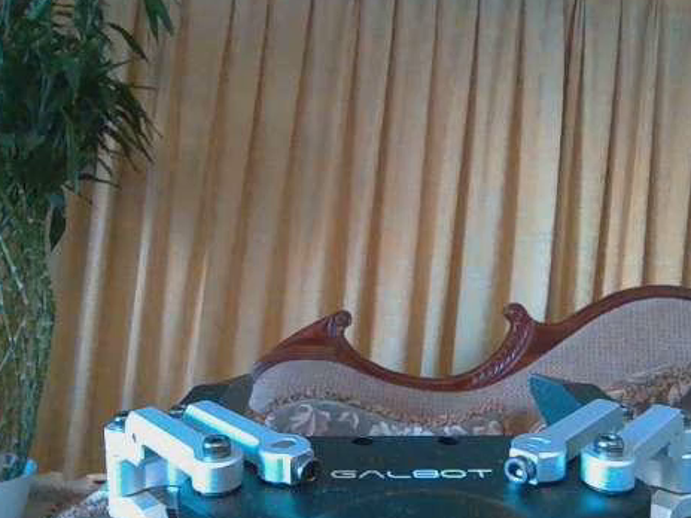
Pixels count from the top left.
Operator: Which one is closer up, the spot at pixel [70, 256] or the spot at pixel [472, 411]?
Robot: The spot at pixel [472, 411] is closer.
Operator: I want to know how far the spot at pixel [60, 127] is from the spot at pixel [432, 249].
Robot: Best guess: 1.42 m.
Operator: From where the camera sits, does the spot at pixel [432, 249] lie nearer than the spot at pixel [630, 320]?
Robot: No
